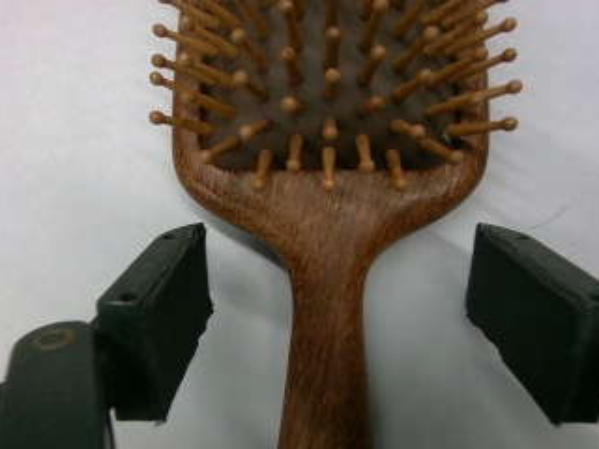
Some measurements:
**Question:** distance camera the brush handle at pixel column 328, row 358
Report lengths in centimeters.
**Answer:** 9.7 centimeters

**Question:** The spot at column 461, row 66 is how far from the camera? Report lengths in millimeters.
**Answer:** 80 millimeters

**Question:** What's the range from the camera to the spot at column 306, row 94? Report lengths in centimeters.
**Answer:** 8.3 centimeters

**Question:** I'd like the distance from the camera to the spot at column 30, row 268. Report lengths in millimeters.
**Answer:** 121 millimeters

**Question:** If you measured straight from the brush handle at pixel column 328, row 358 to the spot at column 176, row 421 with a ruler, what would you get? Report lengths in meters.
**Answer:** 0.050 meters

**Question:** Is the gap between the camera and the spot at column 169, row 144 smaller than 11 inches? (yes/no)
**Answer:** yes

